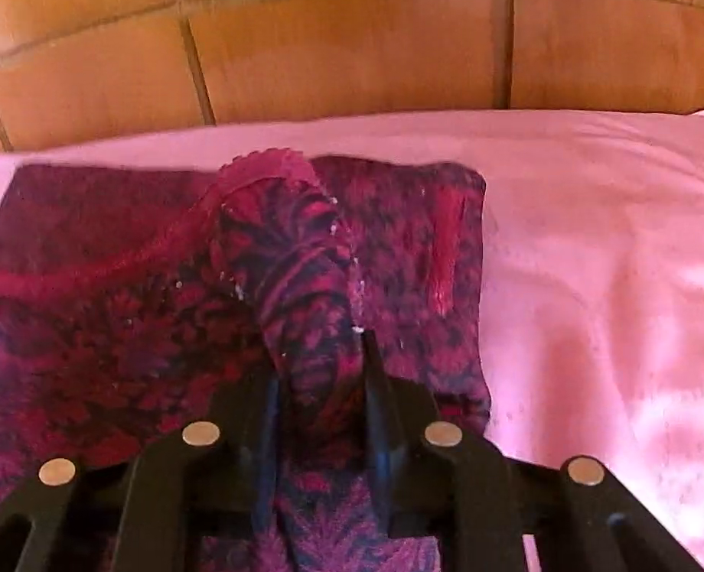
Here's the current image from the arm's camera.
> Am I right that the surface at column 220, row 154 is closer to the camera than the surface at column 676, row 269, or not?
no
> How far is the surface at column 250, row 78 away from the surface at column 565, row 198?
roughly 40.0 cm
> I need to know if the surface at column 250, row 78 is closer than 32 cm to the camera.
no
